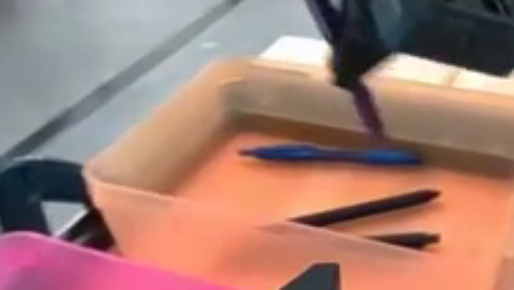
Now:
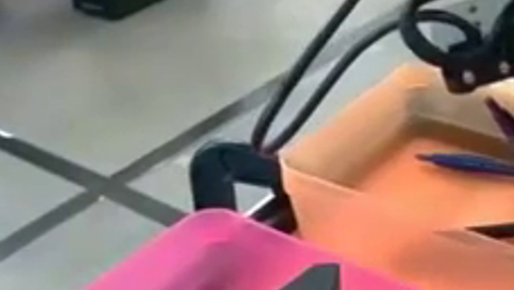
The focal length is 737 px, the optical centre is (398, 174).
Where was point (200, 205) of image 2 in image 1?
[4, 230]
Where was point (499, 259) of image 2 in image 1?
[325, 248]
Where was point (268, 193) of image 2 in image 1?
[80, 210]
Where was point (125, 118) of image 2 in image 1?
out of view
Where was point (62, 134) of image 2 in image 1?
out of view
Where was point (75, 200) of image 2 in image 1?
out of view
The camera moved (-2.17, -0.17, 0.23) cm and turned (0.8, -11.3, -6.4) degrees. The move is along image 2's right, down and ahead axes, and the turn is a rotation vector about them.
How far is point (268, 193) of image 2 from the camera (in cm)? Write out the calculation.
In image 1: (80, 210)
Lens distortion: small
With the camera's turn undone = (80, 210) rotated by (-0.8, 11.3, 6.4) degrees = (238, 192)
Disparity in x = 238 − 268 = -30 px
Pixels from centre = 238 − 398 = -160 px
Depth = (focal length × move right − pixels from centre × move ahead) / disparity = (737 × (-2.17) − (-160) × 0.23) / (-30) = (-1599.29 − (-36.8)) / (-30) = -1562.49 / (-30) = 52.1 cm
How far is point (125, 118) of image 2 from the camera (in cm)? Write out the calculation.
In image 1: out of view, so can't triangulate
Estimated depth ≈ 252.3 cm
